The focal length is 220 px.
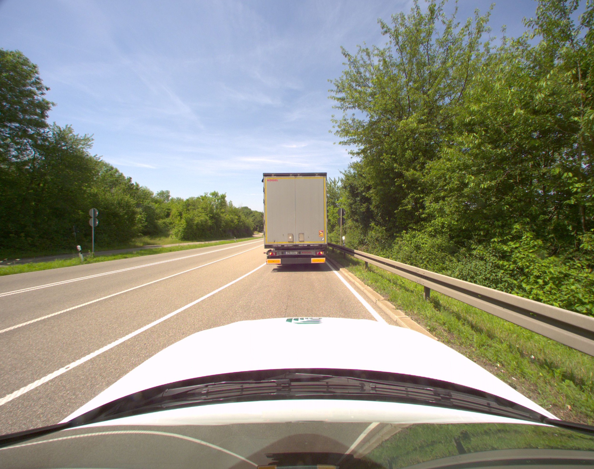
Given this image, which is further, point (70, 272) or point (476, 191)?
point (70, 272)

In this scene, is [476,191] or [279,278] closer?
[476,191]

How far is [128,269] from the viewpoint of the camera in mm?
10404

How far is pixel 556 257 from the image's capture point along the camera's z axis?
522 cm

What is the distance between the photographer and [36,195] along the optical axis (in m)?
19.4

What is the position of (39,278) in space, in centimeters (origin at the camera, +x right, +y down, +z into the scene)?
(-985, 167, 836)

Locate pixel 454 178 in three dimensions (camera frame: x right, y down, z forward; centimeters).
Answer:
(430, -152, 623)

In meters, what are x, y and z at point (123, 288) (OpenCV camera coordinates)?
(-5.20, 1.60, 6.51)

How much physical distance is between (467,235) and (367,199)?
8.76 meters

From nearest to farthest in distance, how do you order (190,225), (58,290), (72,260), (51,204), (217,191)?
1. (58,290)
2. (72,260)
3. (51,204)
4. (190,225)
5. (217,191)

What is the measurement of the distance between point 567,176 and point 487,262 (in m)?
2.38

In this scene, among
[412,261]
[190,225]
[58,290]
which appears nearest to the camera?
[58,290]

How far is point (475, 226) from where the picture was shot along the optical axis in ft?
21.2

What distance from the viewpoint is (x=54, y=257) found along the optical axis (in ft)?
53.9

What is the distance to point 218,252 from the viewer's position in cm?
1971

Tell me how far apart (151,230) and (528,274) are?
53.6 m

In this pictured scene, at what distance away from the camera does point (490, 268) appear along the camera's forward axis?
5393mm

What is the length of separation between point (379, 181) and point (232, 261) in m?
9.48

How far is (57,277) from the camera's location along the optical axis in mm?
8448

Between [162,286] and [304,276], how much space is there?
14.9 ft

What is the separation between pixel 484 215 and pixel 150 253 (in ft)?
72.2

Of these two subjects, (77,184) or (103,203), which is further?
(103,203)

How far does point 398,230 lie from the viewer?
1376 cm
